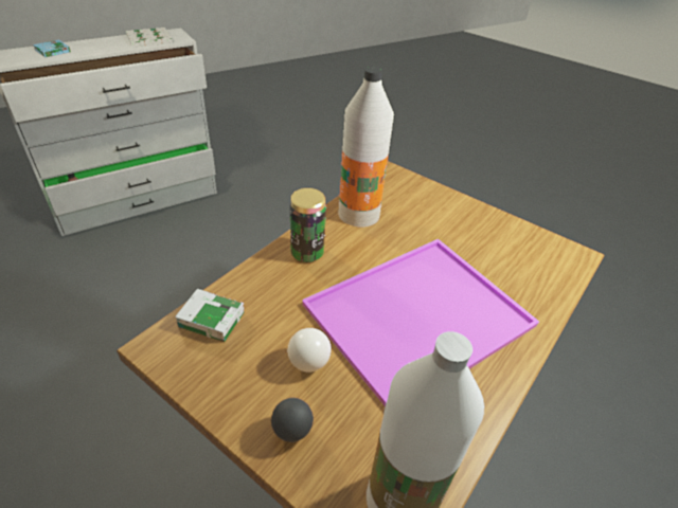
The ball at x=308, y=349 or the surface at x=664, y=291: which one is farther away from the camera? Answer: the surface at x=664, y=291
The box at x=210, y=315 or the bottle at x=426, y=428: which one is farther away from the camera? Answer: the box
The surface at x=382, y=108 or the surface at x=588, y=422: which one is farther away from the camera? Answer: the surface at x=588, y=422
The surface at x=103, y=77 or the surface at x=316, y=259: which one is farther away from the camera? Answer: the surface at x=103, y=77
